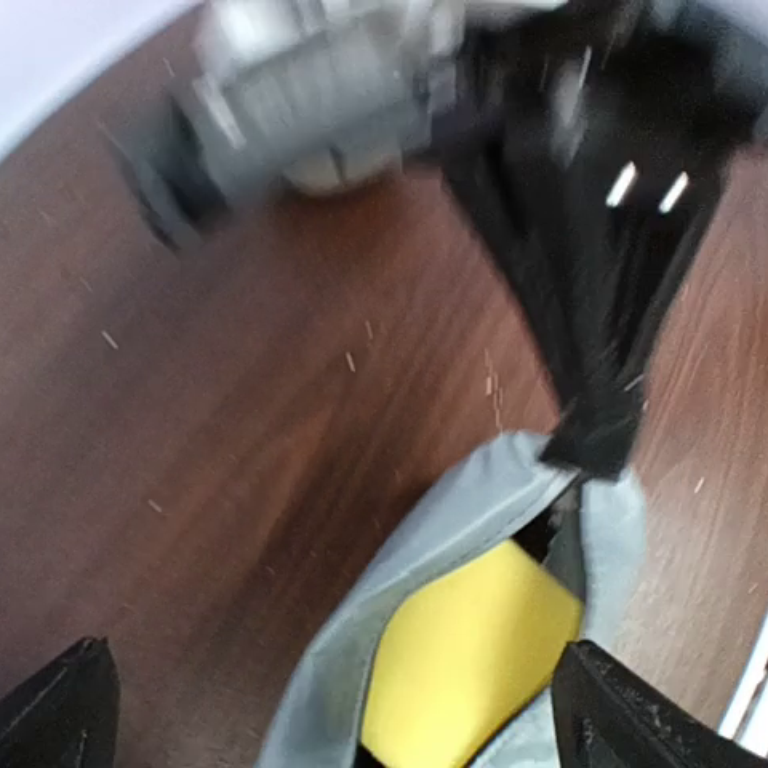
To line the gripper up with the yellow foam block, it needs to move 0.042 m to the right.
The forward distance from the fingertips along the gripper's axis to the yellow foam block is 0.042 m.
